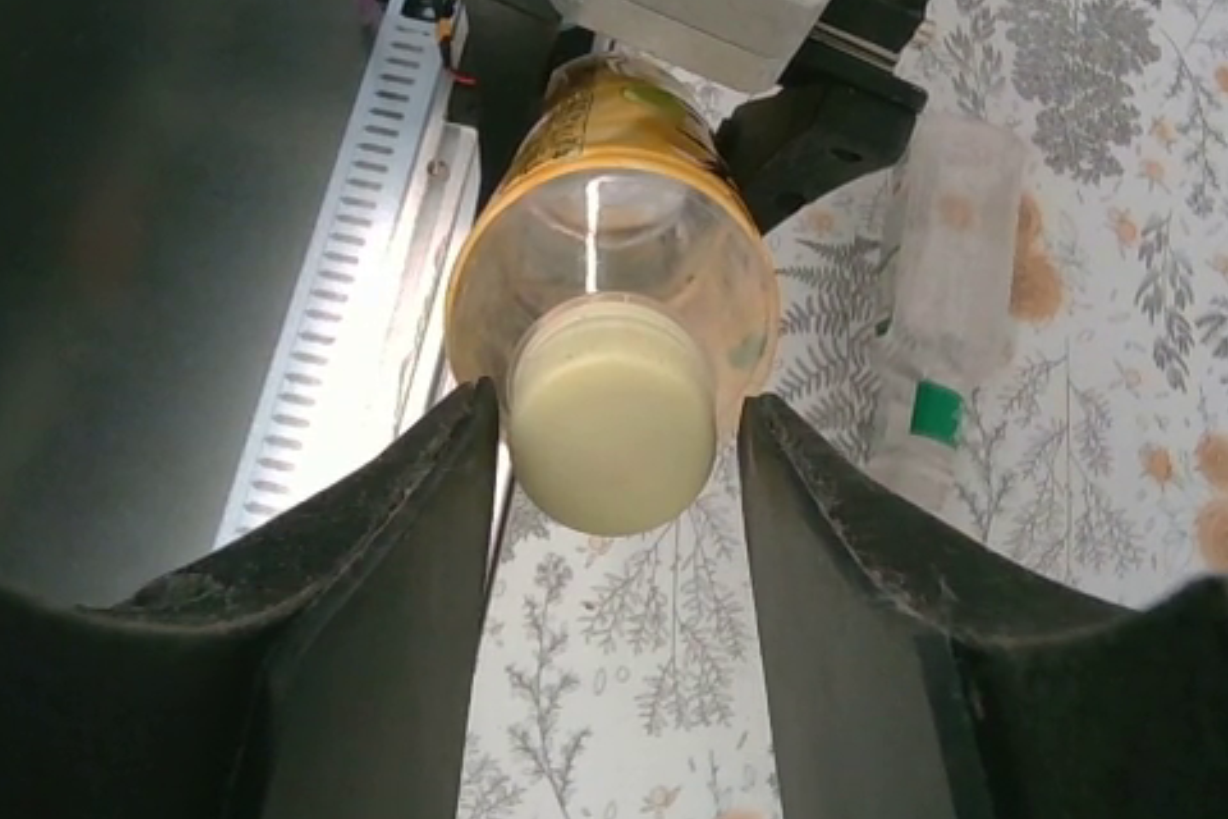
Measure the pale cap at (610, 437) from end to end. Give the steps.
Real span ≈ 3.6 cm
Opposite edges: (610, 293), (610, 536)
Span in the image = 536 − 293 = 243 px
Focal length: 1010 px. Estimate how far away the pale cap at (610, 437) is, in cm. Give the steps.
Distance from the camera = focal length × real span / span in the image = 1010 × 3.6 / 243 = 15.0 cm
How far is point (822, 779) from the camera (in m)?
0.081
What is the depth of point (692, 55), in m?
0.166
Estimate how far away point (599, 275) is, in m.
0.170
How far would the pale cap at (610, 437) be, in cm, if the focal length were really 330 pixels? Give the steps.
Distance from the camera = focal length × real span / span in the image = 330 × 3.6 / 243 = 4.9 cm
